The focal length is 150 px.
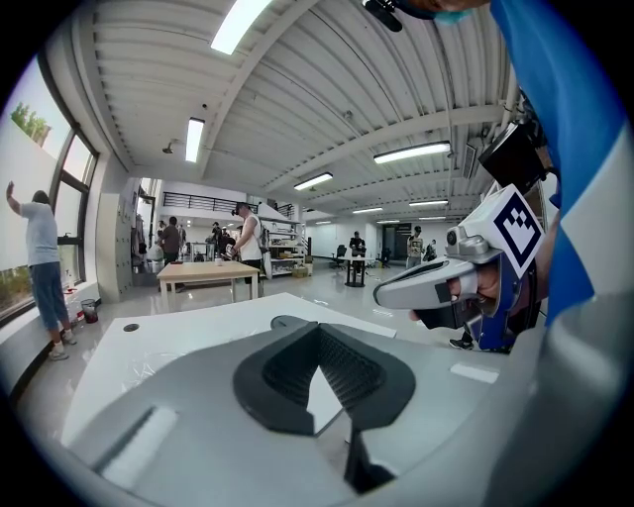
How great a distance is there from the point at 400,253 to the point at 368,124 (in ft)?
16.504

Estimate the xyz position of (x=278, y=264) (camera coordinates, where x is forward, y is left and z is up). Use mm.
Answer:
(4707, 1201, -411)

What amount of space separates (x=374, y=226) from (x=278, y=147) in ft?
15.448

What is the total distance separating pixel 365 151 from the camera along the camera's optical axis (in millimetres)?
2534

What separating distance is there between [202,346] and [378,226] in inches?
258.76

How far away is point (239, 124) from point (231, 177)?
88.32 inches

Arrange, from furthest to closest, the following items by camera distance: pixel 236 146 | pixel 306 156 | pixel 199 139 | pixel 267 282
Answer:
pixel 267 282 > pixel 306 156 > pixel 236 146 > pixel 199 139

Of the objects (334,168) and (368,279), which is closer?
(334,168)

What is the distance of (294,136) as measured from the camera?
2.196 metres

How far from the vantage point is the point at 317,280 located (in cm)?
447.5

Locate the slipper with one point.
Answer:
[288, 322]

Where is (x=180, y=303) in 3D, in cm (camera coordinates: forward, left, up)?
(205.1, 242.2, -92.2)

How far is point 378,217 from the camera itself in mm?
5814

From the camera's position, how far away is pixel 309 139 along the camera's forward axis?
2275 mm

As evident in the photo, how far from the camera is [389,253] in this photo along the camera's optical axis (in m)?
5.748

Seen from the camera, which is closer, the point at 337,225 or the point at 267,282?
the point at 267,282

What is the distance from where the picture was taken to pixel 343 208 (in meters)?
5.671

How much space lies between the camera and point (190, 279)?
1.120m
